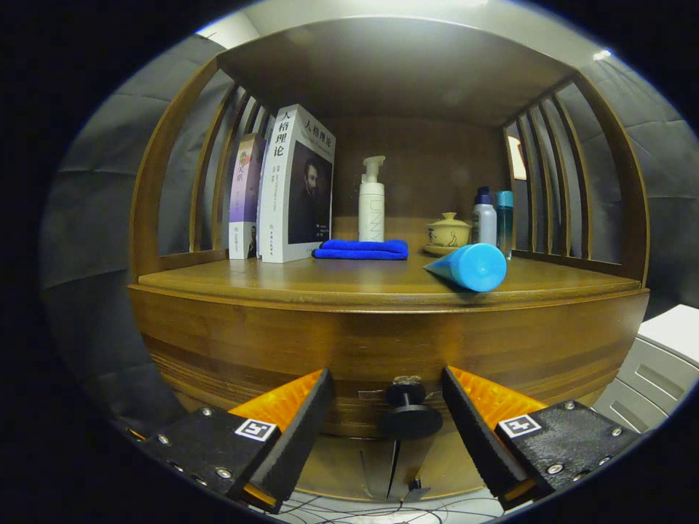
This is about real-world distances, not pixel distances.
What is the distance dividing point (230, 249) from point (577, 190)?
545 millimetres

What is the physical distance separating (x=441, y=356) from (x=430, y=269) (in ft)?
0.349

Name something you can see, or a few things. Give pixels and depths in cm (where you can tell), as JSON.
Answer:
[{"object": "folded blue cloth", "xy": [362, 249], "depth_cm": 34.6}, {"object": "tabletop", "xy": [318, 280]}, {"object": "blue tube", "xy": [471, 266], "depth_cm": 12.8}, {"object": "white pump bottle", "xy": [370, 204], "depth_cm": 38.4}, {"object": "small lidded cup", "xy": [449, 231], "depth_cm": 34.8}, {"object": "dark round knob", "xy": [410, 416], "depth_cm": 9.9}]

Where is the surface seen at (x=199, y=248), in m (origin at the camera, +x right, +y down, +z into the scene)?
(-0.210, -0.023, 0.284)

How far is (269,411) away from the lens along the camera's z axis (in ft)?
0.293

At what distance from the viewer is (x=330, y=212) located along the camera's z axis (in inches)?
17.37

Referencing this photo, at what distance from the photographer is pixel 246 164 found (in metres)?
0.328

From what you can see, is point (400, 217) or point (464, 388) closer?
point (464, 388)

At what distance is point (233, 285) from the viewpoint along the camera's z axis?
0.158 meters

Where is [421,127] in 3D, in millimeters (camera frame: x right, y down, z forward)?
(152, -362, 453)

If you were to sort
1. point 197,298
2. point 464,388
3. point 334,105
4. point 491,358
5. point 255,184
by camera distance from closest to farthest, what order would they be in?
1. point 464,388
2. point 491,358
3. point 197,298
4. point 255,184
5. point 334,105

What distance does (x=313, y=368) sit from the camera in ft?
0.459

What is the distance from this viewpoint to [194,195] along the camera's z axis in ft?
0.854

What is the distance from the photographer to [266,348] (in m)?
0.143

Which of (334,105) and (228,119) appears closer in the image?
(228,119)

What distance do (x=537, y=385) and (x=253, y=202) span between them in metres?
0.439

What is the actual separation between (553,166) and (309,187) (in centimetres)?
41.8

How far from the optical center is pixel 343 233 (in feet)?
1.633
